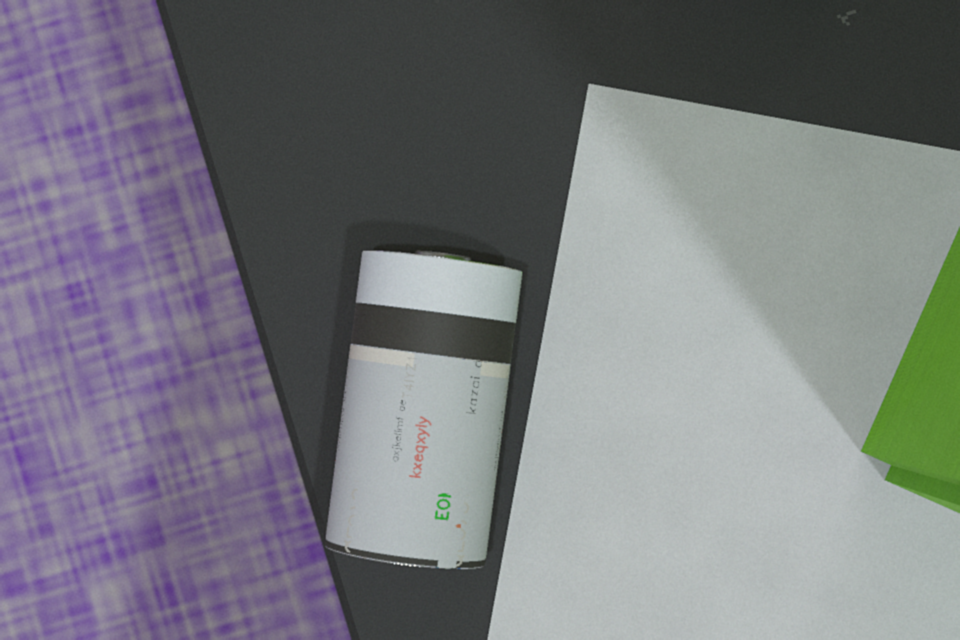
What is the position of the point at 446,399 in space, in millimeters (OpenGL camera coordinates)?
(-7, -16, -390)

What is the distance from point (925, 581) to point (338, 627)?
0.73 m

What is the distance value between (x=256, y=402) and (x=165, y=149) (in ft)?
0.50

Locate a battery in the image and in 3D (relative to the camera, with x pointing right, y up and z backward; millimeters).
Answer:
(423,409), at (-11, -18, -390)

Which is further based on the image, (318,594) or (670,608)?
(318,594)

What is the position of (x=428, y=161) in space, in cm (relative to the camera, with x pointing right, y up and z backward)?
(-1.1, 3.4, -42.3)

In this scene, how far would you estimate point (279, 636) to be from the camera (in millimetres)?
1119

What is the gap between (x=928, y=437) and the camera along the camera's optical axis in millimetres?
368

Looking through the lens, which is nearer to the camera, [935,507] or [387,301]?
[387,301]

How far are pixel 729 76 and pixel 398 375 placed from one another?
9.9 centimetres

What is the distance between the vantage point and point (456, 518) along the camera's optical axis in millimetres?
392

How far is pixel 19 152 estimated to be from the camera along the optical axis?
3.684ft

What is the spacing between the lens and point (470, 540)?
395 millimetres

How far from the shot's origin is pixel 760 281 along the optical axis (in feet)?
1.39

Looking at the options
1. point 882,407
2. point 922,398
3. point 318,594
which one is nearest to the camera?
point 922,398

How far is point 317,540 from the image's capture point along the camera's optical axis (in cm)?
112.0

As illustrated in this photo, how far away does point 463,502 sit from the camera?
0.39 m
